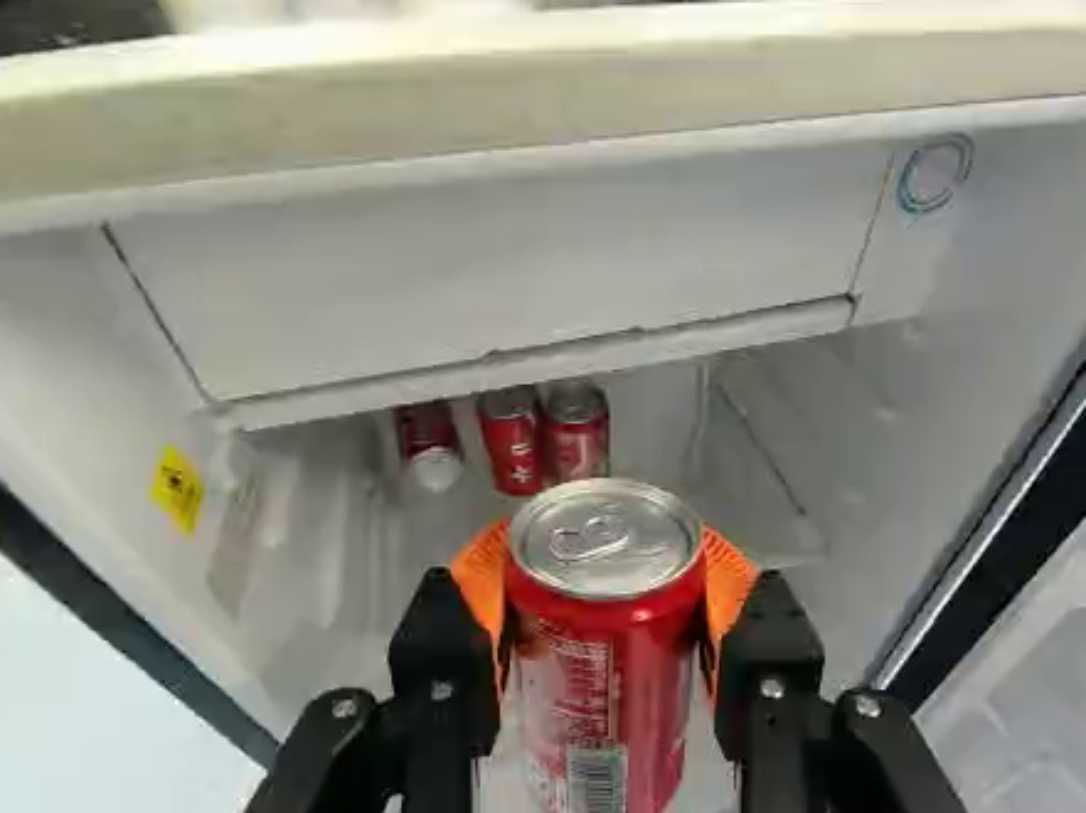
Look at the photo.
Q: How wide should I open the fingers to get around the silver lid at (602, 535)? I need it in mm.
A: ~53 mm
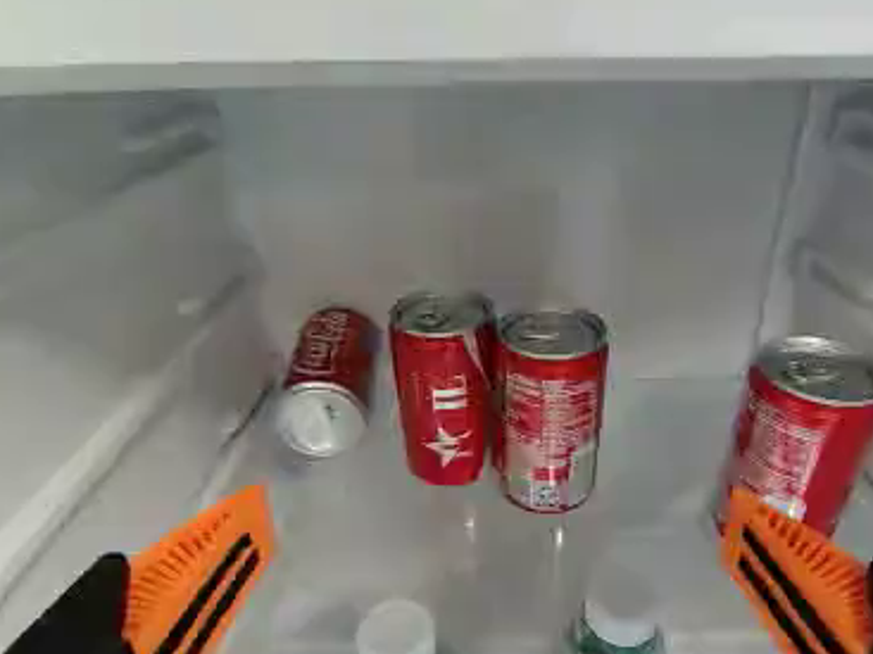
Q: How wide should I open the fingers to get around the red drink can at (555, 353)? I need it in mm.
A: ~49 mm
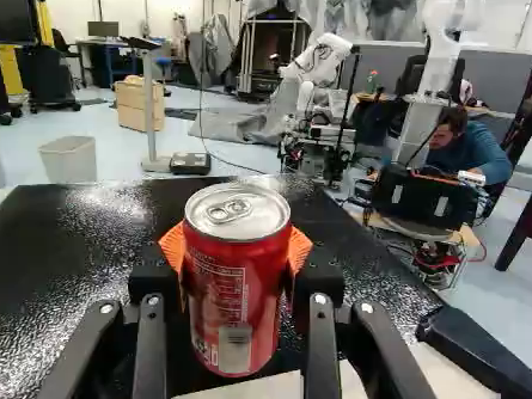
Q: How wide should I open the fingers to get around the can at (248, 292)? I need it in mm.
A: ~49 mm
